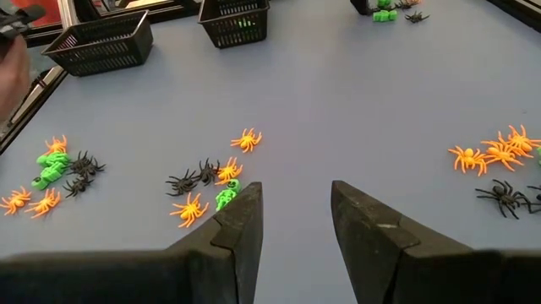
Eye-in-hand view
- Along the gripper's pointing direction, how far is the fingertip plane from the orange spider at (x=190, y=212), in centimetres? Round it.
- 12 centimetres
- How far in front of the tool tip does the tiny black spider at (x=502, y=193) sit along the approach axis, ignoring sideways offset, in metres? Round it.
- 0.09 metres
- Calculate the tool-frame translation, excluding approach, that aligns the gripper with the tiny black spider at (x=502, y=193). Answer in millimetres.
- 173 millimetres right; 51 millimetres down
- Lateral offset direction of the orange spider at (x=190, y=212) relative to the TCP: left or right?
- Left
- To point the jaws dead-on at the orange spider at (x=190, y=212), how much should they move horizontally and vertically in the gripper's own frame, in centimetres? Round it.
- 8 centimetres left; 8 centimetres down
